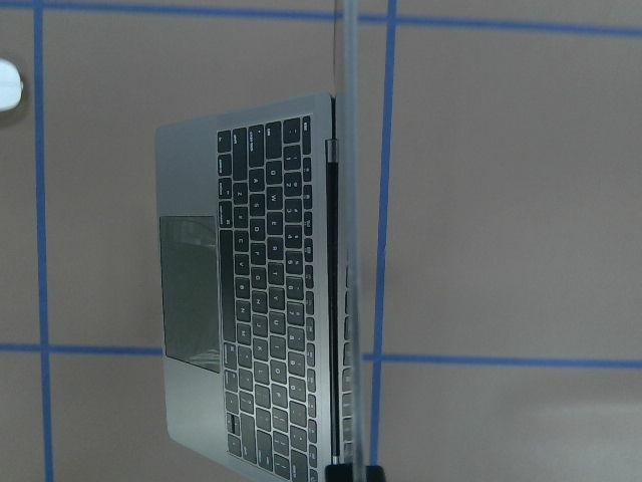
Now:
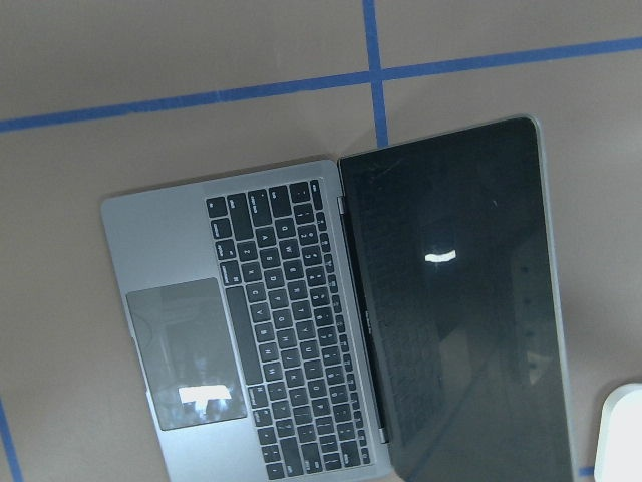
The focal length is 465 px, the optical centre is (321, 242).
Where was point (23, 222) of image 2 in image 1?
[99, 421]
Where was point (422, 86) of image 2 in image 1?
[408, 374]
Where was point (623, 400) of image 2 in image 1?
out of view
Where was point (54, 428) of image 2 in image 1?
out of view
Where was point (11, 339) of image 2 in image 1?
out of view
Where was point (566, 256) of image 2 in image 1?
out of view
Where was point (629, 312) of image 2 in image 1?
out of view
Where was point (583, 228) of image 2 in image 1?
out of view
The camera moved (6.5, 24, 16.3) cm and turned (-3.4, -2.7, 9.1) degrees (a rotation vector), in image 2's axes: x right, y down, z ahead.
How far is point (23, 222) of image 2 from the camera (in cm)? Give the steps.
Same point in image 1: (99, 421)
Lens distortion: small
Corrected for the turn = (99, 421) rotated by (3.4, 2.7, -9.1) degrees = (157, 417)
Disparity in y = 417 - 222 = 195 px
Pixels from centre = 417 - 242 = 175 px
Depth = (focal length · move down - pixels from centre · move ahead) / disparity = (465 · 24 - 175 · 16.3) / 195 = (11160 - 2852.5) / 195 = 8307.5 / 195 = 42.6 cm
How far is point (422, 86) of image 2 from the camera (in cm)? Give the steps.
Same point in image 1: (408, 374)
Lens distortion: small
Corrected for the turn = (408, 374) rotated by (3.4, 2.7, -9.1) degrees = (447, 329)
Disparity in y = 329 - 86 = 243 px
Pixels from centre = 329 - 242 = 87 px
Depth = (focal length · move down - pixels from centre · move ahead) / disparity = (465 · 24 - 87 · 16.3) / 243 = (11160 - 1418.1) / 243 = 9741.9 / 243 = 40.1 cm
